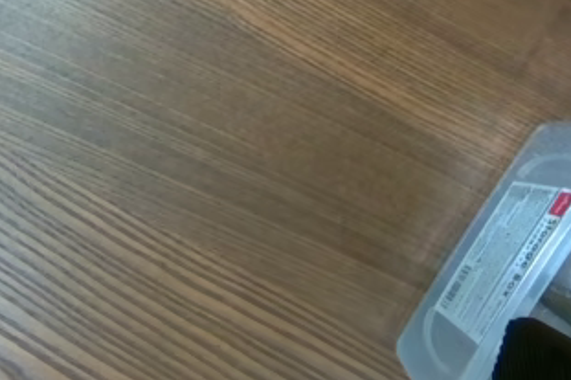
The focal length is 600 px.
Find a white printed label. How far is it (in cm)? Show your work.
Location: (533, 206)
Opposite edges: (455, 326), (546, 186)
Size in the image = √((546 - 455)² + (326 - 186)²) = 167 px
True size ≈ 8.0 cm
Distance = focal length × true size / size in the image = 600 × 8.0 / 167 = 28.7 cm
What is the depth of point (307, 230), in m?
0.341
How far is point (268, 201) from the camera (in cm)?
34.0
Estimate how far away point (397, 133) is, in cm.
33.9
